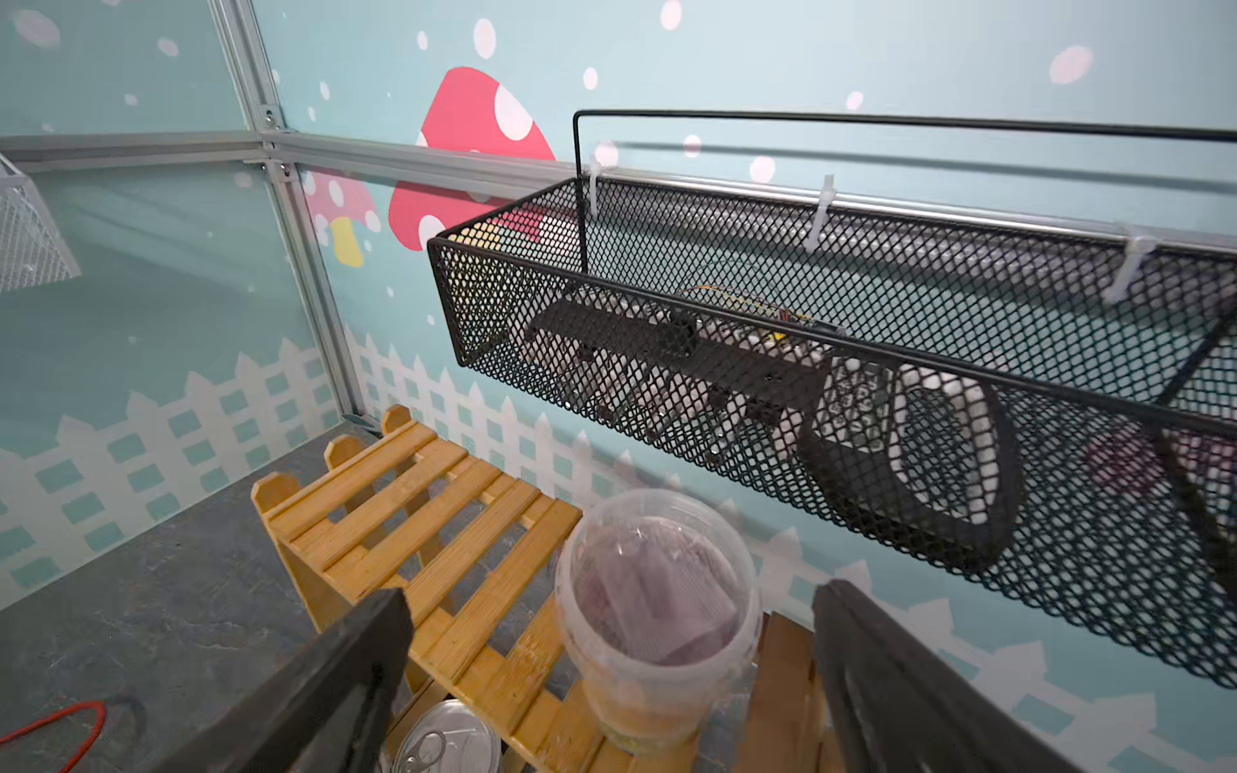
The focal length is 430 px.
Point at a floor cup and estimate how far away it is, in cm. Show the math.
Pixel: (654, 578)
Endpoints: (568, 653), (755, 572)
Span in pixels = √((755 - 568)² + (653 - 572)²) = 204 px
Physical span ≈ 6.6 cm
Depth = focal length · physical span / span in pixels = 430 · 6.6 / 204 = 13.9 cm
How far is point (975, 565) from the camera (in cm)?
16.4
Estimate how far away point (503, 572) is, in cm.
21.9
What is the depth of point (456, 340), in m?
0.274
